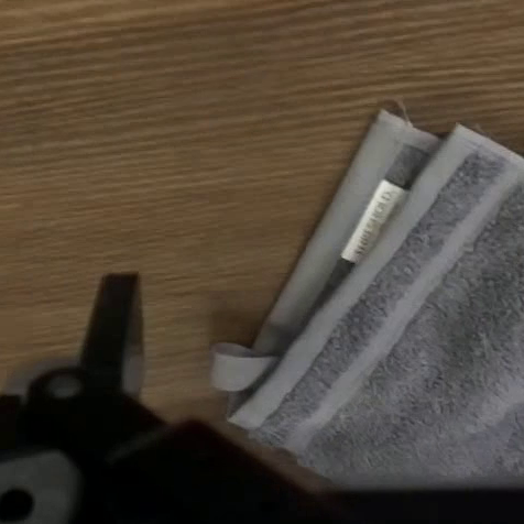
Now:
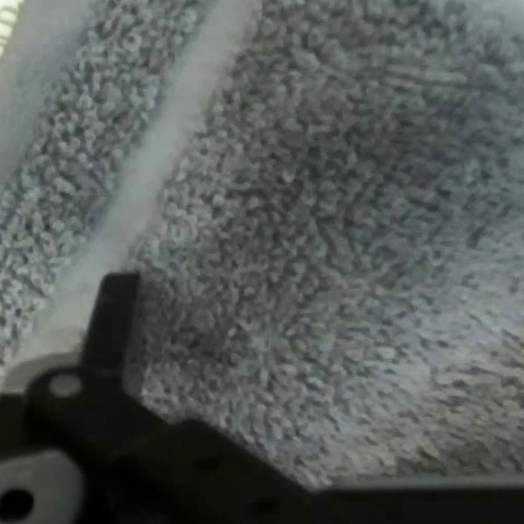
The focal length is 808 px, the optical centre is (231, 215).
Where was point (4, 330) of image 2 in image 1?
[369, 331]
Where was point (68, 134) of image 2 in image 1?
[415, 250]
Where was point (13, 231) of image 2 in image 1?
[382, 288]
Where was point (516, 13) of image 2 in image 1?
out of view
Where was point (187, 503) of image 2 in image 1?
on the gripper
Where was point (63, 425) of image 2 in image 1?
on the gripper
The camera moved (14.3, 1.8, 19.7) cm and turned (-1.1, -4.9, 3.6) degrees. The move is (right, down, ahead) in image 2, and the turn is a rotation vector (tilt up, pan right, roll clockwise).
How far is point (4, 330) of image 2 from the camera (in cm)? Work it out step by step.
In image 1: (369, 331)
Lens distortion: small
Corrected for the turn = (369, 331) rotated by (1.1, 4.9, -3.6) degrees = (448, 306)
Shift in x = 448 − 4 = 444 px
Pixels from centre = 448 − 231 = 217 px
Depth = (focal length × move right − pixels from centre × move ahead) ÷ shift = (808 × 14.3 − 217 × 19.7) ÷ 444 = (11554.4 − 4274.9) ÷ 444 = 7279.5 ÷ 444 = 16.4 cm
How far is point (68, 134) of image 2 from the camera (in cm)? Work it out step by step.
In image 1: (415, 250)
Lens distortion: small
Corrected for the turn = (415, 250) rotated by (1.1, 4.9, -3.6) degrees = (491, 221)
Shift in x = 491 − 68 = 423 px
Pixels from centre = 491 − 231 = 260 px
Depth = (focal length × move right − pixels from centre × move ahead) ÷ shift = (808 × 14.3 − 260 × 19.7) ÷ 423 = (11554.4 − 5122) ÷ 423 = 6432.4 ÷ 423 = 15.2 cm
